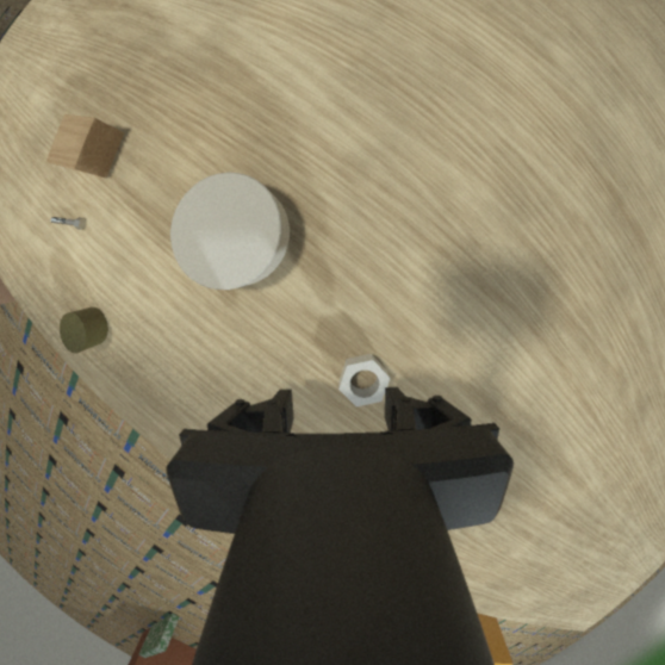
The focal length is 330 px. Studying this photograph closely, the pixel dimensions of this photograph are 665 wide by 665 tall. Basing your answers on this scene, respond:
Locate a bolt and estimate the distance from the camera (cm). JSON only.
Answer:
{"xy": [69, 222], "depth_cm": 17.1}

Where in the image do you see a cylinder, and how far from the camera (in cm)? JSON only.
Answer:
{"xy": [229, 231], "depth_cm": 15.2}

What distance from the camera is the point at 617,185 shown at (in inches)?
6.35

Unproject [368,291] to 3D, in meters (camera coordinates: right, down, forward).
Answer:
(0.021, -0.023, 0.185)

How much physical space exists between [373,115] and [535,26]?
171mm

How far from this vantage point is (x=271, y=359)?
0.20m

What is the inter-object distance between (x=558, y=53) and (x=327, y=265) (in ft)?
0.82

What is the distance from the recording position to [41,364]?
106.5 cm

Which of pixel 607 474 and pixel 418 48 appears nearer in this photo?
pixel 418 48

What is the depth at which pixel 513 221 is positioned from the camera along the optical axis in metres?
0.17

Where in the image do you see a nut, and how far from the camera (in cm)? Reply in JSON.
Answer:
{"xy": [368, 392], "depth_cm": 19.0}

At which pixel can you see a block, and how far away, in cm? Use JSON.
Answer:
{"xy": [85, 145], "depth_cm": 13.6}

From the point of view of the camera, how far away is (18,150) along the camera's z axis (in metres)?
0.16

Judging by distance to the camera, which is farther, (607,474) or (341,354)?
(607,474)

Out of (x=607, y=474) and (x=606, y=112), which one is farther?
(x=607, y=474)

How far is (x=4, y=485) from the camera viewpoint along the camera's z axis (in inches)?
50.94

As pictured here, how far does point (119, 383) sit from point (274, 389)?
119 mm

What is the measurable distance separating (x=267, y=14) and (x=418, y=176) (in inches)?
6.26

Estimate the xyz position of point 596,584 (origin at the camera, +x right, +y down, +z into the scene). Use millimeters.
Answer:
(386, 368, 262)

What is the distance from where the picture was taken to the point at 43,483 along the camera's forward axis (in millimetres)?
1233

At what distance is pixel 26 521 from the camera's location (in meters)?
1.36
